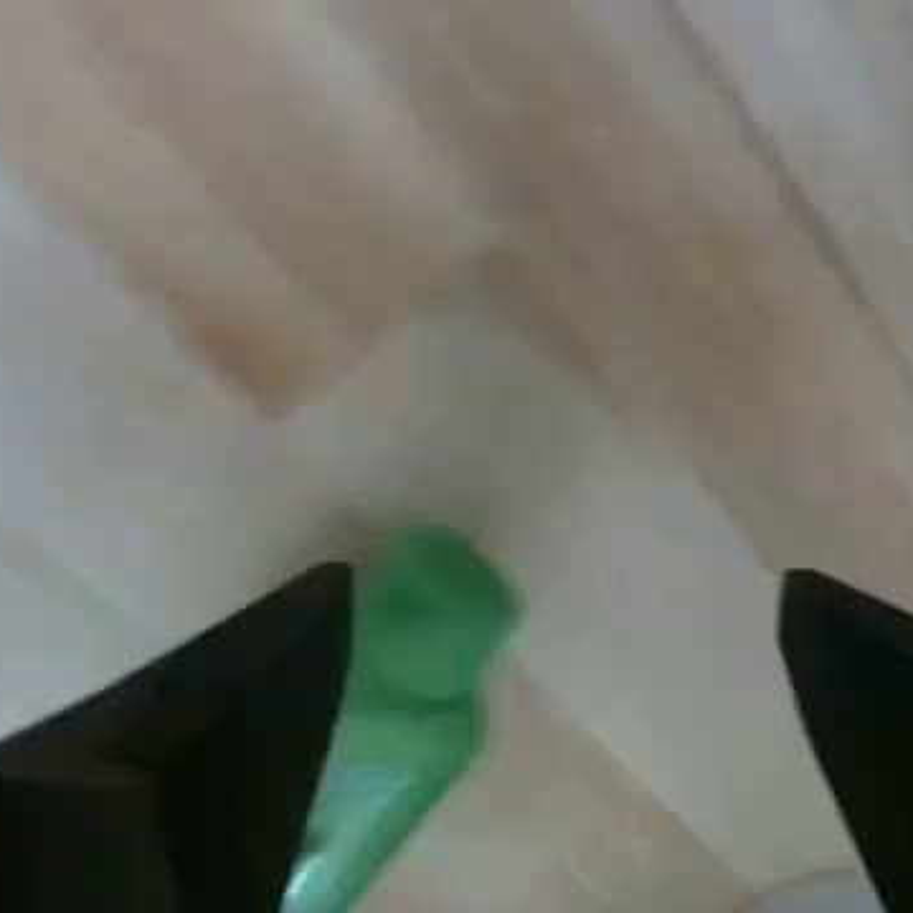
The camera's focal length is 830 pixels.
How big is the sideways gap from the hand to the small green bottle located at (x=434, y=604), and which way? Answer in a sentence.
I'd say 19 millimetres left.
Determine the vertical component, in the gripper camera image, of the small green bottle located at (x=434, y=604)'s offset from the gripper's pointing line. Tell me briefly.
7 millimetres down in the tool frame.
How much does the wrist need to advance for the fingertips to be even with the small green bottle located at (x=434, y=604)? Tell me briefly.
11 millimetres.
